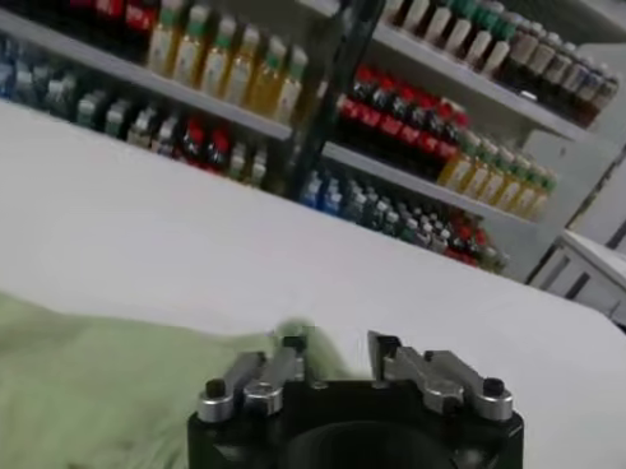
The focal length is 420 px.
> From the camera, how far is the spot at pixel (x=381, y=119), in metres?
It's 1.306 metres away.
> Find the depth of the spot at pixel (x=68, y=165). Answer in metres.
Estimated at 0.433 metres.
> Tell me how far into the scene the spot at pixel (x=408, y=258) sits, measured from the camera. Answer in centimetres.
Its depth is about 60.1 centimetres.
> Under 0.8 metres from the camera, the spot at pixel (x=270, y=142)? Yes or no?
no
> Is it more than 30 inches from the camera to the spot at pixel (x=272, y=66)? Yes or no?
yes
